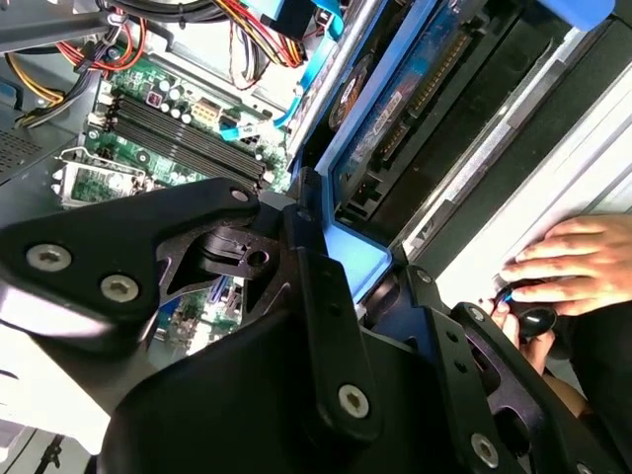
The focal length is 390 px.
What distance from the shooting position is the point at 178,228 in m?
0.087

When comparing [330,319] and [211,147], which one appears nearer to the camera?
[330,319]

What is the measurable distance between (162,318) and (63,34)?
27.6 cm

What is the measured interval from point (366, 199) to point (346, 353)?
87 mm

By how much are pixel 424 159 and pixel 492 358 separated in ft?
0.243

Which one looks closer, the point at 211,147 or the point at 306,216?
the point at 306,216

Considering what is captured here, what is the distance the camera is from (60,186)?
1.078 ft

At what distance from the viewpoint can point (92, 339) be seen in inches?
2.45

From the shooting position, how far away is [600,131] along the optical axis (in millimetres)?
353

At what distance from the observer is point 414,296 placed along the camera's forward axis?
0.376ft

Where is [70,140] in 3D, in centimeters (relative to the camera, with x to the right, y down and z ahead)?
(-21.1, -8.1, 33.3)

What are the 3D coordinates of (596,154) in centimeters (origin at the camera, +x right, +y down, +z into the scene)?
(26.6, -7.6, 36.4)

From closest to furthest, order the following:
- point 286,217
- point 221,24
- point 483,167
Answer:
point 286,217, point 483,167, point 221,24

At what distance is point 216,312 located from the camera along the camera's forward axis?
44.3 cm

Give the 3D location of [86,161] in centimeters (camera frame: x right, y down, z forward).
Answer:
(-19.5, -6.3, 33.1)

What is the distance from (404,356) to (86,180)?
0.358 m

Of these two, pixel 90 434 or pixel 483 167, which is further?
pixel 483 167

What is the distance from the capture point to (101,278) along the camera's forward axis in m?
0.066

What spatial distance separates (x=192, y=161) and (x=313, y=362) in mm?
303

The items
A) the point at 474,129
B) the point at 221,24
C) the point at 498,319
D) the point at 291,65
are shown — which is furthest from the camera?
the point at 498,319

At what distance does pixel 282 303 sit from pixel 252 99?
271 mm

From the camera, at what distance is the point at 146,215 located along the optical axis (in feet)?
0.278

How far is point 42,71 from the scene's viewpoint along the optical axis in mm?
313
